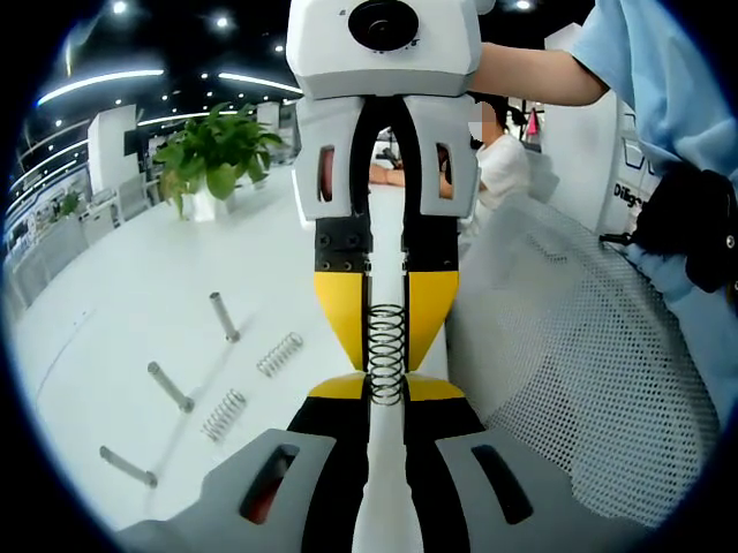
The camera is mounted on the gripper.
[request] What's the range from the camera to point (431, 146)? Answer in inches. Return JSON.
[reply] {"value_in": 3.6}
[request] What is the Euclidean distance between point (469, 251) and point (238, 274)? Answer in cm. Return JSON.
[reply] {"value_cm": 33.5}
